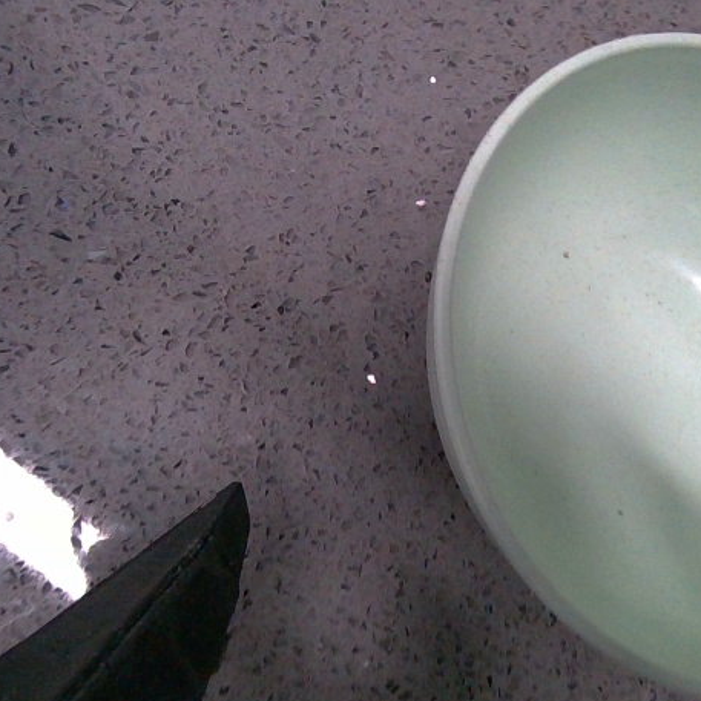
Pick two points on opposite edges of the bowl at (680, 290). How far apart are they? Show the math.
Real span ≈ 12.2 cm
Edge pixels: (677, 34), (677, 687)
Span in pixels = 687 − 34 = 653 px
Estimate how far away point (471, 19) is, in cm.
18.3
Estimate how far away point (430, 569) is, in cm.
14.6
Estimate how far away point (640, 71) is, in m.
0.12
